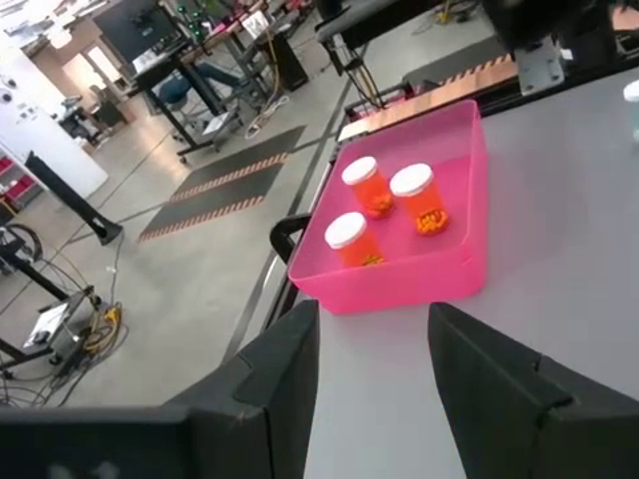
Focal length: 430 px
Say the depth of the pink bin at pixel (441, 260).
35.0 cm
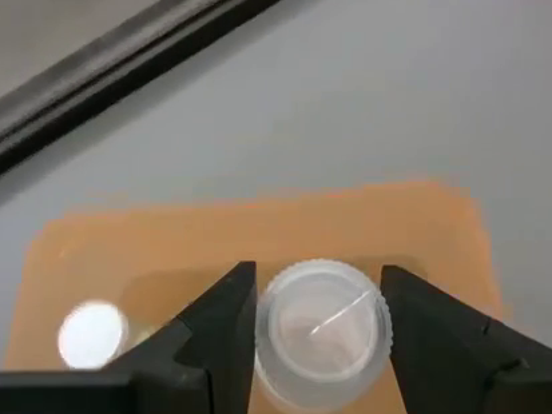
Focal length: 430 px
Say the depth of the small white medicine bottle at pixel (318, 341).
10.0 cm
